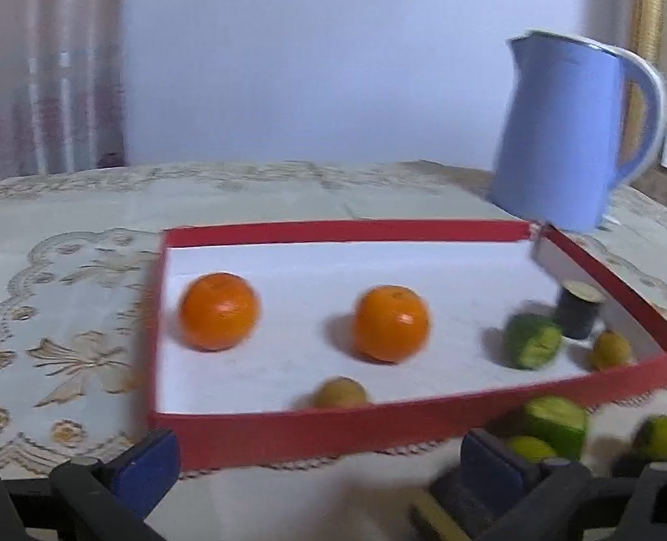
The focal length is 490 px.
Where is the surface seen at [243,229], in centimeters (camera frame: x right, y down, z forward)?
(-6.3, -2.9, 33.8)

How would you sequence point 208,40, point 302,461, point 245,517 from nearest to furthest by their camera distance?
point 245,517
point 302,461
point 208,40

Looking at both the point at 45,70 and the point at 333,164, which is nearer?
the point at 333,164

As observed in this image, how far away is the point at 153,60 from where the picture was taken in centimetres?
113.1

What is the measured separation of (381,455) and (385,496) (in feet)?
0.07

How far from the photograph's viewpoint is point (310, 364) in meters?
0.26

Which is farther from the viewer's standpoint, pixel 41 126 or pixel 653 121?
pixel 41 126

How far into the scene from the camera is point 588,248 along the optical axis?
0.48 m

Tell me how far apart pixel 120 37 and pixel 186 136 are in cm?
34.0

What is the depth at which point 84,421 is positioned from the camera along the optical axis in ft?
0.65

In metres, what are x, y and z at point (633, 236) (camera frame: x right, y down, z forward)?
(0.387, -0.052, 0.549)

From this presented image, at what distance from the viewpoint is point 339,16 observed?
1.04m

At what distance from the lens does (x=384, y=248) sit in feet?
1.22

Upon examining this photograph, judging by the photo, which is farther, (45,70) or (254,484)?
(45,70)

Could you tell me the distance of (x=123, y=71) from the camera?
1.15 metres

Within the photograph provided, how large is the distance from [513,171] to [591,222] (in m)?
0.12

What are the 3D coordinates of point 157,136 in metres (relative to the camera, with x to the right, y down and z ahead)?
(-0.463, -0.366, 1.216)

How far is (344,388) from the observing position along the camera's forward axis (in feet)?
0.67

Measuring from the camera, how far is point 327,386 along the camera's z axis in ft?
0.68

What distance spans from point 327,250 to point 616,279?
220mm

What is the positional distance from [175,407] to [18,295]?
17.2 centimetres

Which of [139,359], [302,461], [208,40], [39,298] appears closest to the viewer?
[302,461]

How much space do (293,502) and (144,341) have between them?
0.14 m
